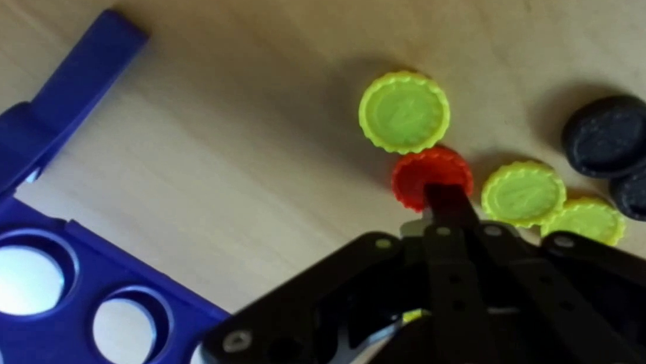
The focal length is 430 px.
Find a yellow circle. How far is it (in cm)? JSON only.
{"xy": [404, 112], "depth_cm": 15.1}
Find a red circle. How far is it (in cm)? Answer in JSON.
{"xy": [411, 177], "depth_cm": 16.8}
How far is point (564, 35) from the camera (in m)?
0.134
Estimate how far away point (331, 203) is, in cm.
18.9
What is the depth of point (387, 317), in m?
0.123
